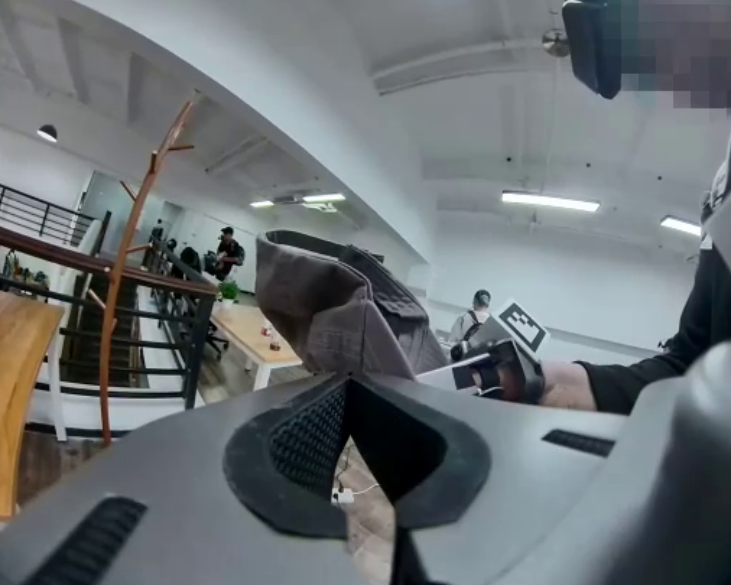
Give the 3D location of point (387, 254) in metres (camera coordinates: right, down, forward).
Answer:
(0.454, -0.750, 4.310)

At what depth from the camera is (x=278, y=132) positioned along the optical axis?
1.188m

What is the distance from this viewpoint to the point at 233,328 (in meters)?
1.361

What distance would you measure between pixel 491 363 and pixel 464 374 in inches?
1.69

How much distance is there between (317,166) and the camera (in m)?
1.591

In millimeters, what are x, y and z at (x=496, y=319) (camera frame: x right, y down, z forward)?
(146, 33, 227)

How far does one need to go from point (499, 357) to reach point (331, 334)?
180 mm

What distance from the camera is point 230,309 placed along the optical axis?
1726 mm

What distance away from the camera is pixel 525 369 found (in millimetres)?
184

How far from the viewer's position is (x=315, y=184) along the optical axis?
145.96 inches

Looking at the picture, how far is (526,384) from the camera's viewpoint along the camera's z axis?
6.99 inches

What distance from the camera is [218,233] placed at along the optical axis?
4.364m

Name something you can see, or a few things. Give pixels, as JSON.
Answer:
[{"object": "cap", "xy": [327, 308]}, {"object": "coat rack", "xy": [113, 302]}]
